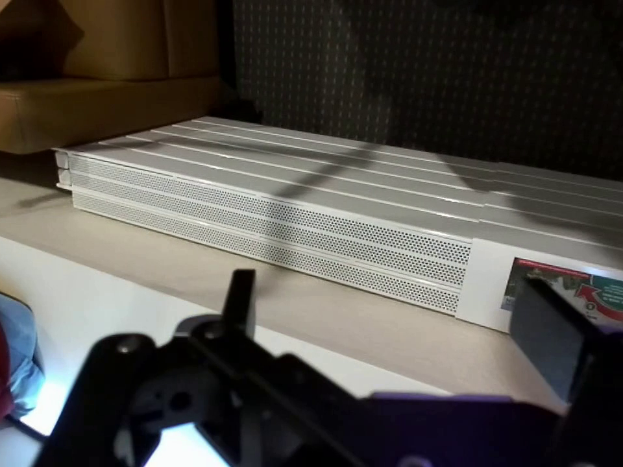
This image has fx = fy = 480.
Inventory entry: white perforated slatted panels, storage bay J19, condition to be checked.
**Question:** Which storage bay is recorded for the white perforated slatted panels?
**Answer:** The panels are recorded in storage bay J19.

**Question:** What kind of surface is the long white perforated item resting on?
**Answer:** A flat, beige surface

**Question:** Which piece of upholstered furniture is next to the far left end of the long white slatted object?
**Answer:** A tan or brown seat

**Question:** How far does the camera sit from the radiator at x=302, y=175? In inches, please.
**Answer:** In camera coordinates, the radiator at x=302, y=175 has a depth of 31.6 inches.

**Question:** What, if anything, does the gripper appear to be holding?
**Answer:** Nothing, as far as can be seen

